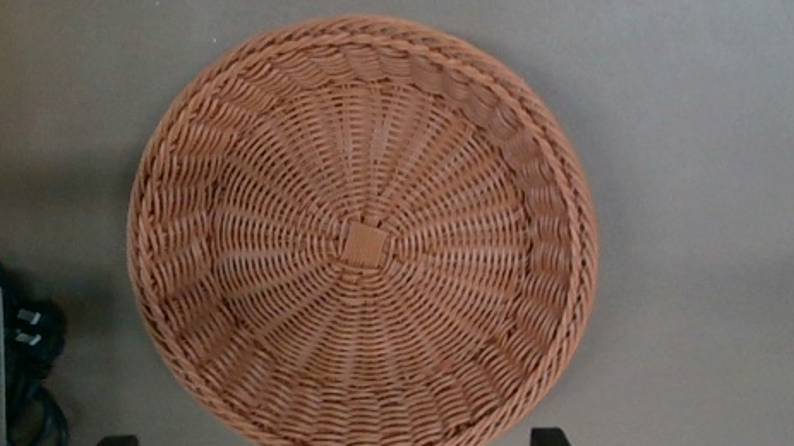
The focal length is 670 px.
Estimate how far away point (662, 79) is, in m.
0.44
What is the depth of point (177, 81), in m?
0.45
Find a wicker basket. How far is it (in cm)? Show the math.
Location: (362, 227)
Opposite edges: (129, 244), (595, 244)
Size in the image = 595 - 129 = 466 px
True size: about 28.8 cm
Distance = focal length * true size / size in the image = 670 * 28.8 / 466 = 41.4 cm
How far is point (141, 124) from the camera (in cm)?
45.4
